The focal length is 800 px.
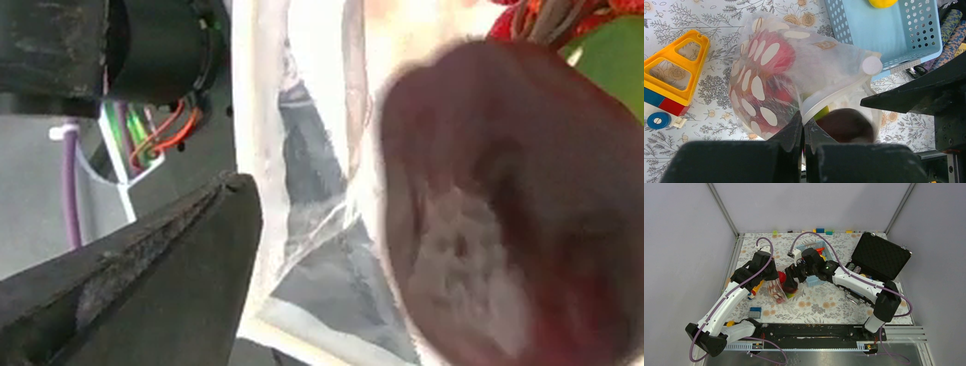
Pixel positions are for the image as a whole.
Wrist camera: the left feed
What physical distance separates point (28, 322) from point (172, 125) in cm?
39.9

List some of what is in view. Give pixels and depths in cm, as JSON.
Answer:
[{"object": "dark red fruit", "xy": [539, 228], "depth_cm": 17.5}]

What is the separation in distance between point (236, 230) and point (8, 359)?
0.062 m

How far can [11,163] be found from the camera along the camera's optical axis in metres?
0.574

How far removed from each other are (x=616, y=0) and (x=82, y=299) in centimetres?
21.2

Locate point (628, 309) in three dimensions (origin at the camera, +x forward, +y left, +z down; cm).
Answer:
(17.5, -6.9, 2.9)

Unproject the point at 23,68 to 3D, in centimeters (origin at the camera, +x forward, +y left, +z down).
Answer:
(35.5, 12.0, -4.8)

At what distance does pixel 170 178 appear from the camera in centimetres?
48.7

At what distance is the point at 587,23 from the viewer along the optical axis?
260 mm

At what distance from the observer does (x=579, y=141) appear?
180mm

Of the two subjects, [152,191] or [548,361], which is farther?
[152,191]

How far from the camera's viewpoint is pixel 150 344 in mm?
112

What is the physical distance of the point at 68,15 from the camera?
1.189 ft

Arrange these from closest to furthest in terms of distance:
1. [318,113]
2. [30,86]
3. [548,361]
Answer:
[548,361] → [30,86] → [318,113]

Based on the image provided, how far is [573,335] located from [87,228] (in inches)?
15.91

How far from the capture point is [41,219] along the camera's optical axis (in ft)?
1.820

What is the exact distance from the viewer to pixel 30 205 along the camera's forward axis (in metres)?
0.562

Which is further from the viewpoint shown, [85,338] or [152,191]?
[152,191]
